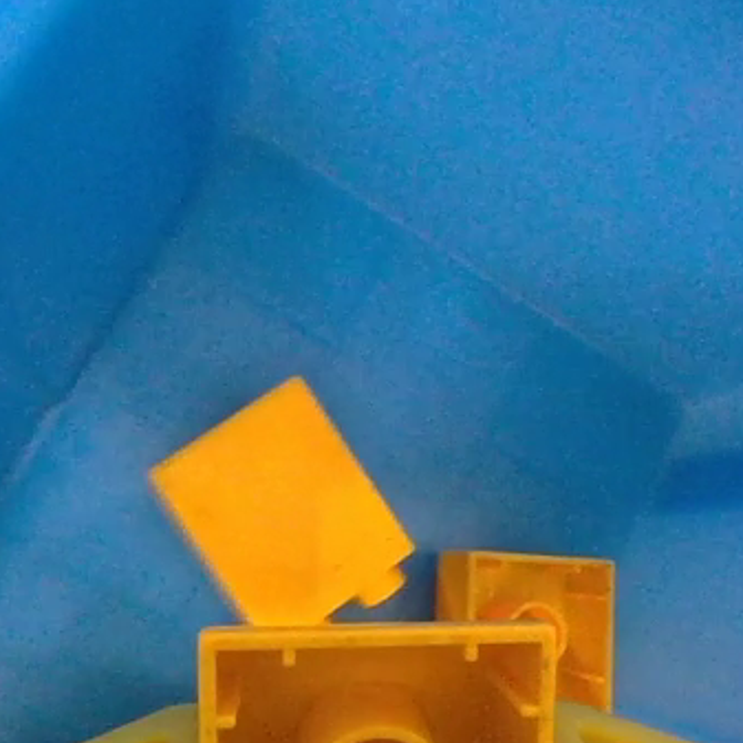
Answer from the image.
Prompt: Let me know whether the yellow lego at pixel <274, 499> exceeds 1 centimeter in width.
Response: Yes

